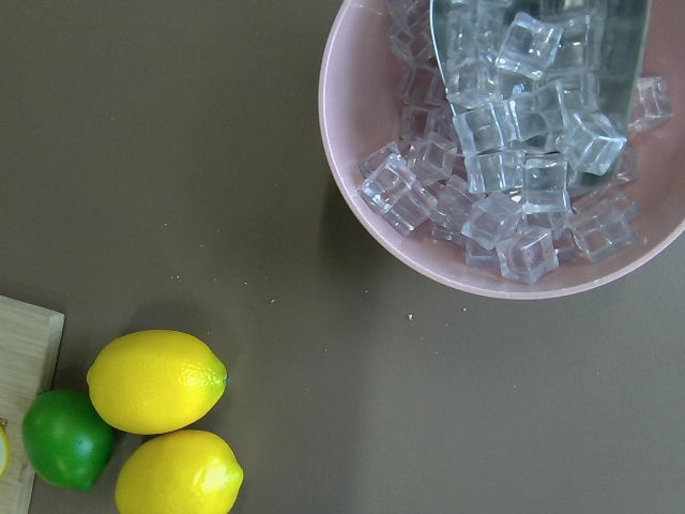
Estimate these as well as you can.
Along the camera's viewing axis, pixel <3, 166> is thirty-eight centimetres out.
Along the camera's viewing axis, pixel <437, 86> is thirty centimetres out.
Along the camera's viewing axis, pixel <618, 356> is thirty-three centimetres out.
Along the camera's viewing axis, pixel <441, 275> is twenty-five centimetres out.
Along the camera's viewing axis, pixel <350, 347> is thirty-six centimetres out.
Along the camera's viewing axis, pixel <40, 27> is thirty-eight centimetres out.
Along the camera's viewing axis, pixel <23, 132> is thirty-eight centimetres out.
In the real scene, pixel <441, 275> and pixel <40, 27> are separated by thirty-six centimetres, point to point.
